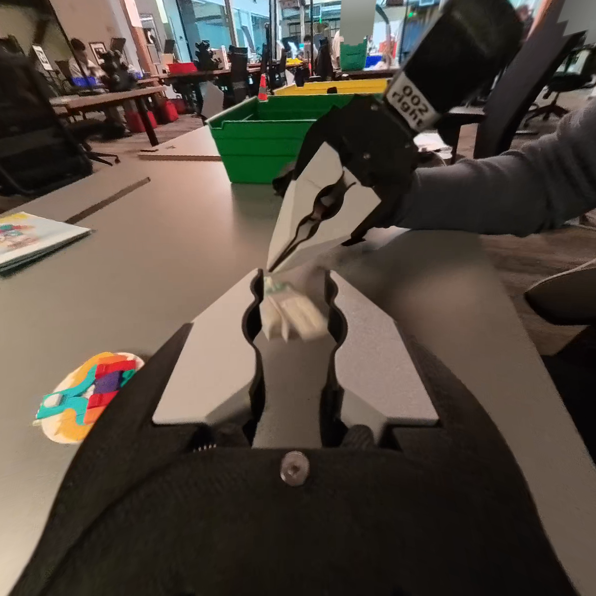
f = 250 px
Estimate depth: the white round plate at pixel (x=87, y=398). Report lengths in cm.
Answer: 17.0 cm
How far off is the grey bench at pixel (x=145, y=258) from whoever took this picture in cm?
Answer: 31.3 cm
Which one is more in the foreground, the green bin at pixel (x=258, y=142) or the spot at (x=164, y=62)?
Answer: the green bin at pixel (x=258, y=142)
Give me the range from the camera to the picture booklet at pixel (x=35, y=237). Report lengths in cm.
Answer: 34.7 cm
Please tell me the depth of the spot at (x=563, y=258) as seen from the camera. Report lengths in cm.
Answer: 132.7 cm
